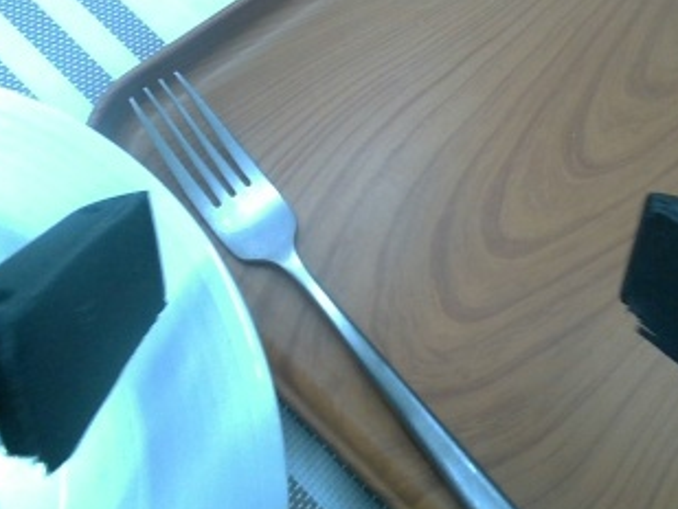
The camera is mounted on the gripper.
[INFO] farther target (point (310, 494), point (167, 117)): Point (167, 117).
[INFO] range to point (42, 485): 4.8 inches.
[INFO] nearer the camera, point (16, 143) or point (218, 240): Point (16, 143).
[INFO] point (455, 224) camera distance: 6.2 inches.
[INFO] point-to-point distance point (310, 494)–point (16, 143): 4.8 inches.
[INFO] sensor-to-point (670, 104) distance: 7.1 inches.
